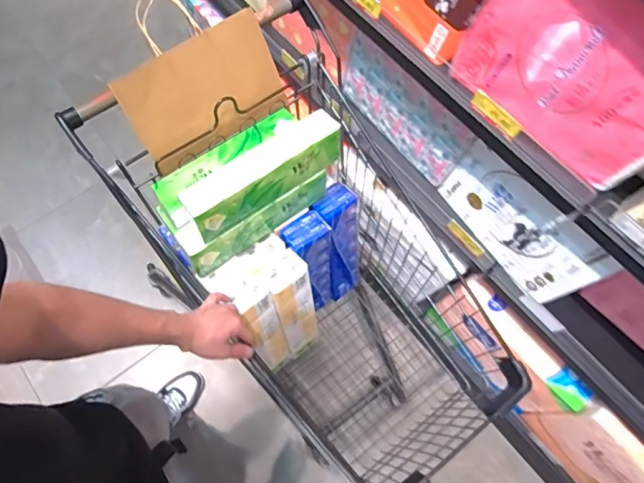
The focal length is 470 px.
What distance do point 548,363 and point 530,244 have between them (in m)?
0.317

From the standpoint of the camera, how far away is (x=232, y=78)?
735 mm

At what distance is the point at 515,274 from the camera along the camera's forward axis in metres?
1.048

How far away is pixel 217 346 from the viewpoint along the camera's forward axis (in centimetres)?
62.2

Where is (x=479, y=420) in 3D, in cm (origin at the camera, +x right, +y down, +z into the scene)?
(24.0, 27.9, 77.9)

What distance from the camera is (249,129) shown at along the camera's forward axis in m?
0.765

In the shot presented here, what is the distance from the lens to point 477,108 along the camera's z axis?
0.821m

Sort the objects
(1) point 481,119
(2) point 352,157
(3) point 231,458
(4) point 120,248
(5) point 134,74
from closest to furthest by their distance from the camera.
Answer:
(5) point 134,74, (1) point 481,119, (2) point 352,157, (3) point 231,458, (4) point 120,248

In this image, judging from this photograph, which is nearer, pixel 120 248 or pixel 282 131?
pixel 282 131

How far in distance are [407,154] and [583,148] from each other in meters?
0.431

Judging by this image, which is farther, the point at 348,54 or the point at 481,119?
the point at 348,54

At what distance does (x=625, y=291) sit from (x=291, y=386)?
0.685 m

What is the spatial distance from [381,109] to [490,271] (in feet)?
1.435

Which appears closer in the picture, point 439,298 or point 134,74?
point 134,74

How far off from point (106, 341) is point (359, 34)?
845 mm

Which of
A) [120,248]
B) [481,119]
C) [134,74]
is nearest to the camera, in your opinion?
[134,74]

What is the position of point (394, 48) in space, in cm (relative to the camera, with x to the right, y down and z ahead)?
(13.3, -37.0, 90.4)

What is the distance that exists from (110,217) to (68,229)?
14.2cm

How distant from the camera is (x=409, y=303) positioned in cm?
102.7

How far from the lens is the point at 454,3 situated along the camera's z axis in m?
0.749

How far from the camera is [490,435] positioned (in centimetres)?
134.9

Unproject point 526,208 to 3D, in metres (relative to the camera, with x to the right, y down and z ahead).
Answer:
(0.375, -0.064, 0.931)

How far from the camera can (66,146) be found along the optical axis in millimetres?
1688
